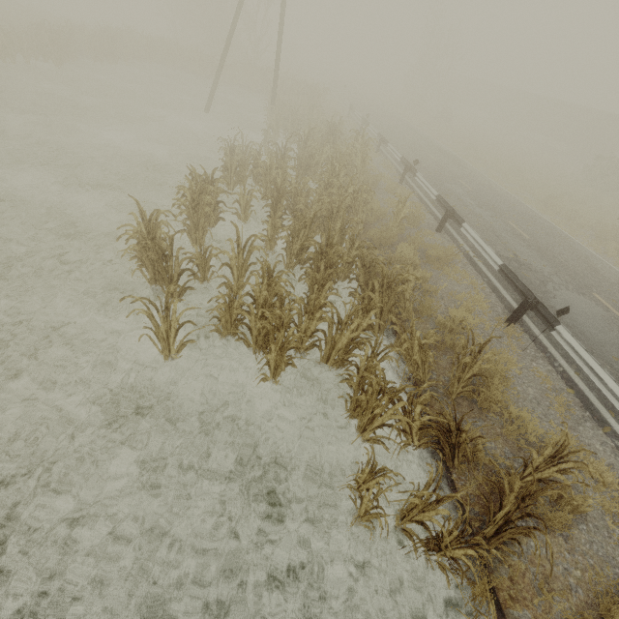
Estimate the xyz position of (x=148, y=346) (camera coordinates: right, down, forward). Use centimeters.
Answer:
(-301, 70, 578)

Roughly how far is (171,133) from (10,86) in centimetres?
776

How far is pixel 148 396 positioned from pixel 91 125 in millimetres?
14075

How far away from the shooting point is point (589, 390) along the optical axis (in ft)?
21.5

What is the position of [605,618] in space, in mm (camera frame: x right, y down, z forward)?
(3498, 3647, 3652)

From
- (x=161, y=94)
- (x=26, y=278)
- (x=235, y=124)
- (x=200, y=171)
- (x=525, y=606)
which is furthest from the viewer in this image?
(x=161, y=94)

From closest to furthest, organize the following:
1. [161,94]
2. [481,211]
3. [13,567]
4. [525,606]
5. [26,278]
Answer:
[13,567]
[525,606]
[26,278]
[481,211]
[161,94]

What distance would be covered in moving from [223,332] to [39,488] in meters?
3.19

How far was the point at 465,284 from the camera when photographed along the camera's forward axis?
30.0ft

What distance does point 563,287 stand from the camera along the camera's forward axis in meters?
9.83

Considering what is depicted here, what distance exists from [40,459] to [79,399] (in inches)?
35.7

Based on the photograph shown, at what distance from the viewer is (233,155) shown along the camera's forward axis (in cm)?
1017

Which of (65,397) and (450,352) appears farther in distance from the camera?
(450,352)

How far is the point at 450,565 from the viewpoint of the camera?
150 inches

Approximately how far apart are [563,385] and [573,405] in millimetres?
506

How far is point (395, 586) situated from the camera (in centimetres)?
396

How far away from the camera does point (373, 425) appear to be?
4730mm

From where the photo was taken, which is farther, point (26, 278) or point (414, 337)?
point (26, 278)

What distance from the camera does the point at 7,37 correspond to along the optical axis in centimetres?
1627

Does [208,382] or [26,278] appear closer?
[208,382]

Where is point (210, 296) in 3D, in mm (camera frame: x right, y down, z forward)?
(-2280, -300, 7117)
